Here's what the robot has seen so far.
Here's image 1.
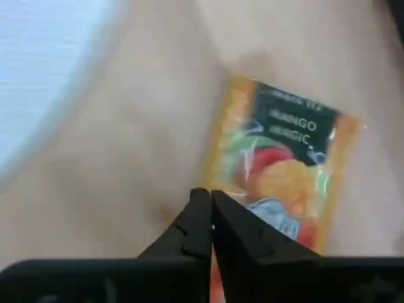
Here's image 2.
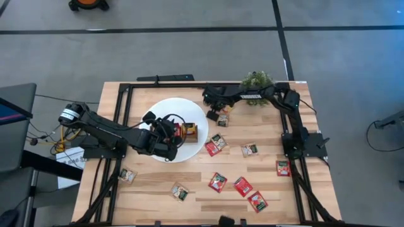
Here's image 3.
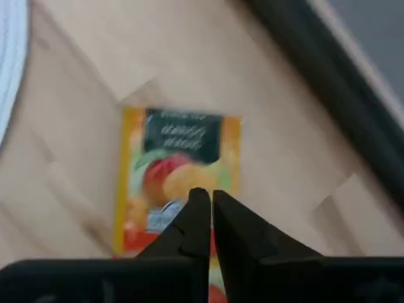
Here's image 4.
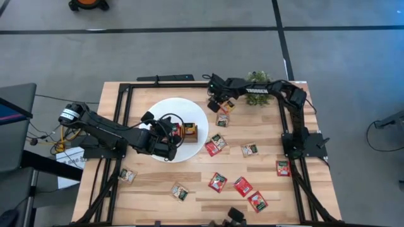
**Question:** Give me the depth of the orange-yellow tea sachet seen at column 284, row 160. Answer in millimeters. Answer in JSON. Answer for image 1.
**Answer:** {"result_mm": 127}

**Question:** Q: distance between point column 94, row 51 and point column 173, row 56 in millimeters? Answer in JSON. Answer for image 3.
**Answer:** {"result_mm": 42}

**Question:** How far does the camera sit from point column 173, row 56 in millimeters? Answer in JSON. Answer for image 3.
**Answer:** {"result_mm": 151}

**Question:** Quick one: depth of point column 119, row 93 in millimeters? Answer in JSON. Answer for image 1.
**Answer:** {"result_mm": 110}

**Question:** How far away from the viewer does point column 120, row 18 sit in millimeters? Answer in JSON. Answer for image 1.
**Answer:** {"result_mm": 110}

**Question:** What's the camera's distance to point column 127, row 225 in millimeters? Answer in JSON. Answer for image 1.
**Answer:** {"result_mm": 112}

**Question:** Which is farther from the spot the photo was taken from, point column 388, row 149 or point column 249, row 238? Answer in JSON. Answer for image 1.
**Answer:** {"result": "point column 388, row 149"}

